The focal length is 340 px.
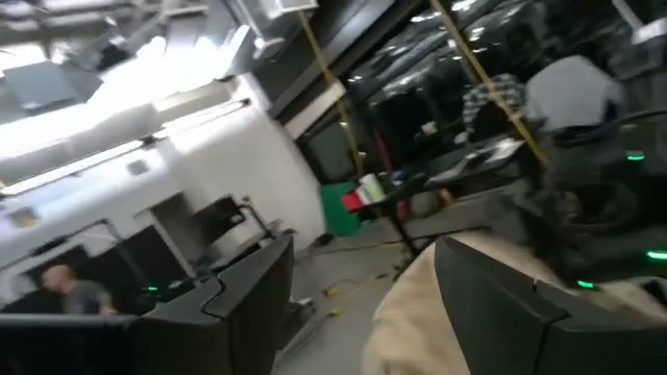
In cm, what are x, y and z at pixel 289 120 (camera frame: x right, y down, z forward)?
(-68.8, -102.7, 490.7)

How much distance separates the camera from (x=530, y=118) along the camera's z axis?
2571mm

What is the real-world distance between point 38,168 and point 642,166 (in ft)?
12.725

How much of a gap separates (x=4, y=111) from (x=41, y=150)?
792 millimetres

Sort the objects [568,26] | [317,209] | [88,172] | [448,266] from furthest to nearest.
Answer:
[317,209], [88,172], [568,26], [448,266]

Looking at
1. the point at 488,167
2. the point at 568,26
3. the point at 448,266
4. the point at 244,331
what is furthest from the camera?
the point at 568,26

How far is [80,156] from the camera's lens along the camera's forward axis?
3.101m

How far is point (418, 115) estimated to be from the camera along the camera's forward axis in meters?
3.836

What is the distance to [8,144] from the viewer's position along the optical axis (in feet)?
8.473

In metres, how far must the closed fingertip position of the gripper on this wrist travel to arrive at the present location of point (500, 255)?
0.284

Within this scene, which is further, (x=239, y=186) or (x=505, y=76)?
(x=239, y=186)

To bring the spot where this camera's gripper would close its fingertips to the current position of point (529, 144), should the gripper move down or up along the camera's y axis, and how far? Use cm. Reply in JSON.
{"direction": "up", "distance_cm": 31.1}

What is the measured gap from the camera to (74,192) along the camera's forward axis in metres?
3.122

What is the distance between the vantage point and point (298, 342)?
2.987 metres

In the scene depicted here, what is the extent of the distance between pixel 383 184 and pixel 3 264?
313.5 cm

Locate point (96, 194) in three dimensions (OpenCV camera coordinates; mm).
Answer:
(-2321, 32, 3231)

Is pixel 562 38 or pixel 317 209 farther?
pixel 317 209

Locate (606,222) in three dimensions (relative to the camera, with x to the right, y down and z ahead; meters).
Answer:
(0.246, 0.029, 0.305)

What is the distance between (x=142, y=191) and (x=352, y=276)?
2394 mm

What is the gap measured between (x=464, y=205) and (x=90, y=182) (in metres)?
3.849

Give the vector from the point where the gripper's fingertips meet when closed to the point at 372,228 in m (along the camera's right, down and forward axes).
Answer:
(0.493, 0.509, 4.627)

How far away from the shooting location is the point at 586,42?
8.942ft

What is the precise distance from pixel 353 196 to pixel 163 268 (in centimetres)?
188.3

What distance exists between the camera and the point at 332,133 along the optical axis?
479.9 cm

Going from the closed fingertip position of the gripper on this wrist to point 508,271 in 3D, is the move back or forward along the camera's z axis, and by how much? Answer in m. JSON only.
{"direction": "back", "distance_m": 0.031}

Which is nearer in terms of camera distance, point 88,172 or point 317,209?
point 88,172

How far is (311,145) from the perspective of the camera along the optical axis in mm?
5123
